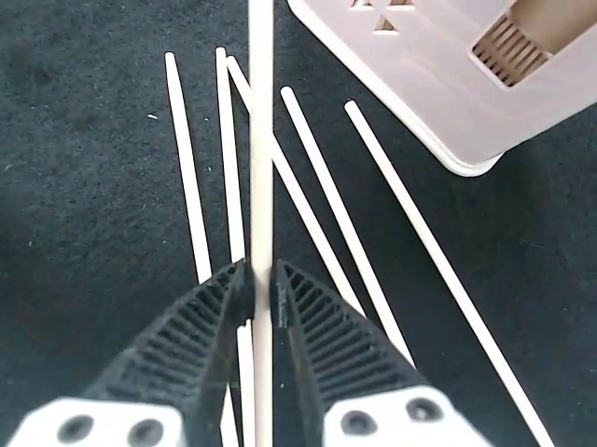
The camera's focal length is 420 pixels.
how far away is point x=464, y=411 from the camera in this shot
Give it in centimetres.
Depth: 18.5 centimetres.
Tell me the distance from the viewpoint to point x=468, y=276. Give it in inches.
7.9 inches.
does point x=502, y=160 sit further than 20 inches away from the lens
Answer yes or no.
no
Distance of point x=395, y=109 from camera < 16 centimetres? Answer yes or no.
no
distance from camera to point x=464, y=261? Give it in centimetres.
Around 20.2 centimetres.
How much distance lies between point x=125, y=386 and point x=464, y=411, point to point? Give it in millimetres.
roughly 158 millimetres
